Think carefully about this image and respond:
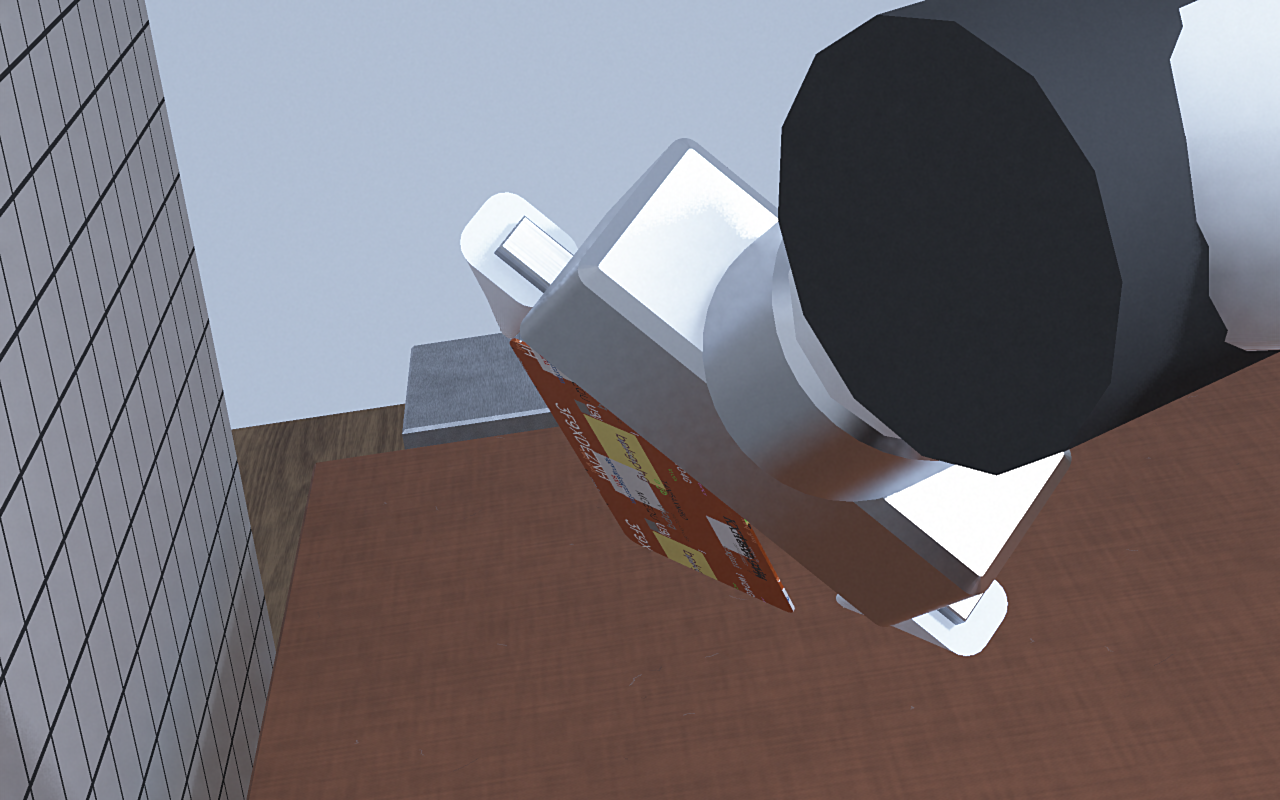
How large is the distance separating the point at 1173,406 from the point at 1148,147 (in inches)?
42.47

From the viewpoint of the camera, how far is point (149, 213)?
1.331m

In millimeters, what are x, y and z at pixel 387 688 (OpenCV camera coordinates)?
(-118, 135, 1174)

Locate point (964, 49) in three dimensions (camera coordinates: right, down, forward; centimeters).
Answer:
(4.3, -4.7, 33.7)

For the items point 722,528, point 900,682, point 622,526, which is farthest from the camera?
point 900,682

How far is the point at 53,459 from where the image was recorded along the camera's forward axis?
3.355 ft

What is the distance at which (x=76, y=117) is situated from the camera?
117.4 cm

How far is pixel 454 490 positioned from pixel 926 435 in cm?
106.2

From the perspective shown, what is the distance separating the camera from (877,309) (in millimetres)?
367

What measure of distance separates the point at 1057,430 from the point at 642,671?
81.8 cm

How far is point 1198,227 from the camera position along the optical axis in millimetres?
336

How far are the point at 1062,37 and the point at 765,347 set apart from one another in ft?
0.375

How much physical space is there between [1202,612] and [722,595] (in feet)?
0.761

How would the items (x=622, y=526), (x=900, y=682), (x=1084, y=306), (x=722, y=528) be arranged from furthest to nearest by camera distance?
(x=900, y=682) → (x=622, y=526) → (x=722, y=528) → (x=1084, y=306)

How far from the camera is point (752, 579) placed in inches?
24.00

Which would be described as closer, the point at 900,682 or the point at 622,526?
the point at 622,526

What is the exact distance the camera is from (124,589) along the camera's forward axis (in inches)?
44.25

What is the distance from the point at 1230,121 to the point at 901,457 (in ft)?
0.387

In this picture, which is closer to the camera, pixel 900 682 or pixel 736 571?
pixel 736 571

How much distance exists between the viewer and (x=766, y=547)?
127.4 centimetres

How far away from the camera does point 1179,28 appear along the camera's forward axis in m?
0.345

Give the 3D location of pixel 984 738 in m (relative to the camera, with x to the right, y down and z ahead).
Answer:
(0.143, 0.140, 1.044)

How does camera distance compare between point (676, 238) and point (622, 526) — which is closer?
point (676, 238)
